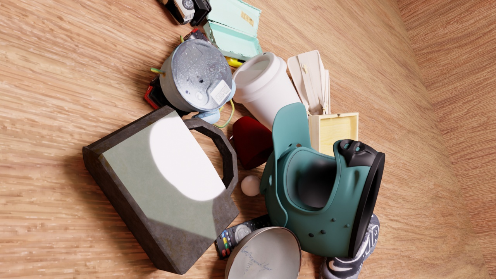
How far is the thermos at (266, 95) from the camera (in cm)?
78.2
